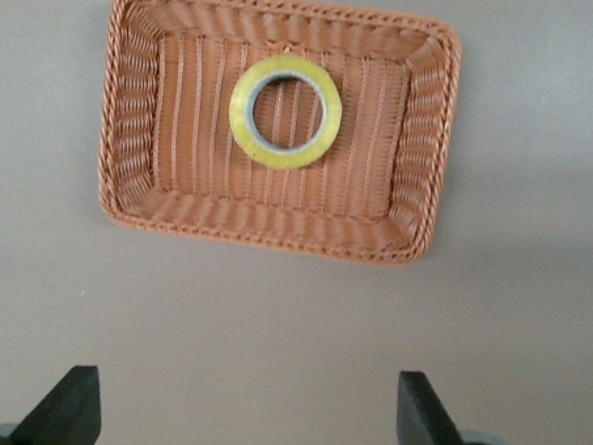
- please estimate depth for the spot at (58, 356)
- about 62.0 cm
- Tell me the distance between the camera and the spot at (238, 182).
- about 57.4 cm
- depth of the spot at (533, 255)
- about 58.4 cm
- the depth at the tape at (287, 110)?
- about 55.7 cm
- What distance separates the spot at (33, 3) from the camera?
- about 54.3 cm
- At what distance from the camera does the spot at (194, 185) appear?
- about 57.5 cm
